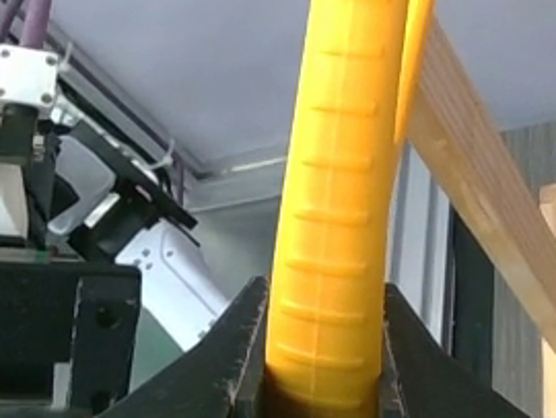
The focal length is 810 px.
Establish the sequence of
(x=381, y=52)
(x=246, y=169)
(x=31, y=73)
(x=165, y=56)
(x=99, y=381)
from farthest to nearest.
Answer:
(x=246, y=169)
(x=165, y=56)
(x=99, y=381)
(x=31, y=73)
(x=381, y=52)

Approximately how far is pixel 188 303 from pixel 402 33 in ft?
1.64

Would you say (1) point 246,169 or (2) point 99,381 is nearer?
(2) point 99,381

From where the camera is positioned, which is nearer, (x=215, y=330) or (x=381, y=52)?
(x=381, y=52)

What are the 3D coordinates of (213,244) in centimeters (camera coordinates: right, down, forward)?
(-6.2, 3.4, 79.3)

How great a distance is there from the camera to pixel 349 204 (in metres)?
0.09

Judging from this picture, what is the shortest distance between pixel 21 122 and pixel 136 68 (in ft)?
1.67

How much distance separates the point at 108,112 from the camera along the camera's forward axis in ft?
2.53

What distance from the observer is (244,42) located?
0.69 m

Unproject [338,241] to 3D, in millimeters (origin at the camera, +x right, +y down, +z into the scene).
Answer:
(7, 4, 90)

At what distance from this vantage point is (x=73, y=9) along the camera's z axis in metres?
0.70

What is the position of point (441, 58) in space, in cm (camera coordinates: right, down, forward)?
(6.5, -5.9, 31.3)

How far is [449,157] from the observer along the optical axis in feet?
1.03

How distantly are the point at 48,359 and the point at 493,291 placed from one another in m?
0.39

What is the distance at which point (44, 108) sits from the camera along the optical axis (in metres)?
0.26

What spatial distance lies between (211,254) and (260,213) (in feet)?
0.21

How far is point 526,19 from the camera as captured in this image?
1.940 feet

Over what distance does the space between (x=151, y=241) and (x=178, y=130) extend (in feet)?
0.73

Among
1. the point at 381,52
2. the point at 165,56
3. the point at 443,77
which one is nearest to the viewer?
the point at 381,52

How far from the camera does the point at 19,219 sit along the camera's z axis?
286 millimetres

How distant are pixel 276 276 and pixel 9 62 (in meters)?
0.19

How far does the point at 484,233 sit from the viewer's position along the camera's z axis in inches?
14.08
